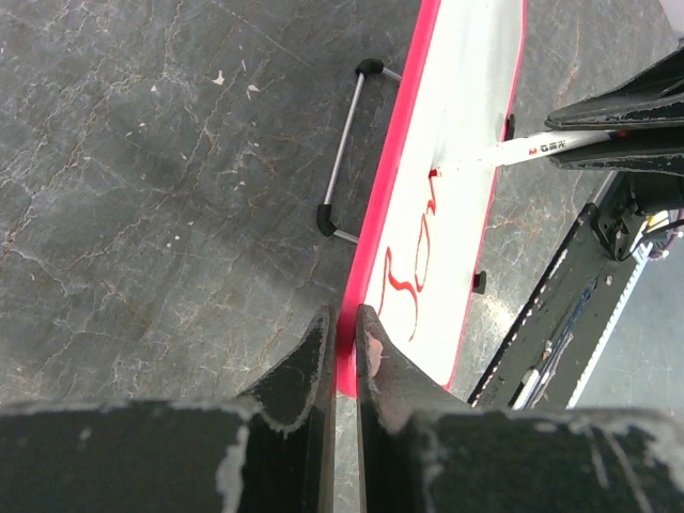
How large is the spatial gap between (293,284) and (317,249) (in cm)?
3.4

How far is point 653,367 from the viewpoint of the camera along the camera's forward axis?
59.0 centimetres

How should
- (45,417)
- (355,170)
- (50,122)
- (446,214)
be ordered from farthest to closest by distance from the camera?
(355,170), (50,122), (446,214), (45,417)

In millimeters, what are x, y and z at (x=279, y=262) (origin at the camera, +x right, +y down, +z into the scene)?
(-47, 4, 348)

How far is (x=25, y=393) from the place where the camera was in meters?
0.270

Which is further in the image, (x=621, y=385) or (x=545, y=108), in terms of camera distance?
(x=621, y=385)

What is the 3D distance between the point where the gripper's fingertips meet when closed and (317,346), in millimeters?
44

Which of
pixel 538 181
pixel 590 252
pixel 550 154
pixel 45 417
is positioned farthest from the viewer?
pixel 590 252

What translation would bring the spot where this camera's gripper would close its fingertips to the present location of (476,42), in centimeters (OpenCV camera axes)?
(7.0, -13.3, 9.4)

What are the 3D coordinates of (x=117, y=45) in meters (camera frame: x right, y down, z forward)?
(-0.145, -0.137, 0.300)

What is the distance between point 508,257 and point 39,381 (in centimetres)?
40.5

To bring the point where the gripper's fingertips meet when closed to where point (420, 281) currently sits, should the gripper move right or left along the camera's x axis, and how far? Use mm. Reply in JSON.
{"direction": "right", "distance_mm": 37}

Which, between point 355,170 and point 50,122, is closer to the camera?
point 50,122

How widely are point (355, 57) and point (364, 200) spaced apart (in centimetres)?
12.1

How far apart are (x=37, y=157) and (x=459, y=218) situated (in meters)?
0.259

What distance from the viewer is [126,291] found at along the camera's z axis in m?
0.298

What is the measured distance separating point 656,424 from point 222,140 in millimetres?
331

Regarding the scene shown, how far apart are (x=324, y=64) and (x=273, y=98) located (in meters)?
0.057

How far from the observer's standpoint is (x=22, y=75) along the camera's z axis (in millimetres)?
275

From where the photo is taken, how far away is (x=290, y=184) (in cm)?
35.5

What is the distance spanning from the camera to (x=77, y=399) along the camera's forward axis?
282 mm

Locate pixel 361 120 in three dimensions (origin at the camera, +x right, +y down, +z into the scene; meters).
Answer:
(0.017, -0.114, 0.388)

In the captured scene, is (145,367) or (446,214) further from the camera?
(145,367)

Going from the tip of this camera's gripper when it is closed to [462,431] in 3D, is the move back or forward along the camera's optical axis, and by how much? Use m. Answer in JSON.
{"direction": "back", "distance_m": 0.116}

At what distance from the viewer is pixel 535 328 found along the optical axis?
0.482 m

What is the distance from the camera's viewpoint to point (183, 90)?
12.57 inches

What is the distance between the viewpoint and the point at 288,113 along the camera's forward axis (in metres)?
0.356
